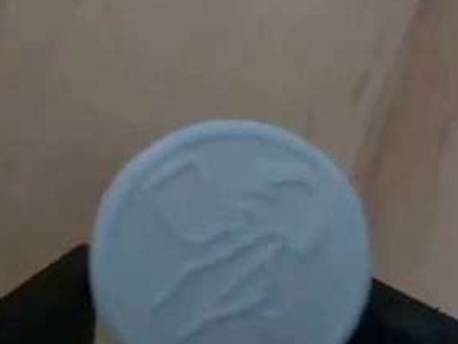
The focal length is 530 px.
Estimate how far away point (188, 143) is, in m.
0.074
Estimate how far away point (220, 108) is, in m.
0.148
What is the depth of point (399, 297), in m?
0.081
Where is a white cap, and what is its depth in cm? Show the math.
Position in the image: (233, 267)
Edge pixels: (90, 262), (368, 262)
Apparent size = 368 - 90 = 278 px
True size ≈ 3.9 cm
Depth = focal length * true size / apparent size = 530 * 3.9 / 278 = 7.4 cm
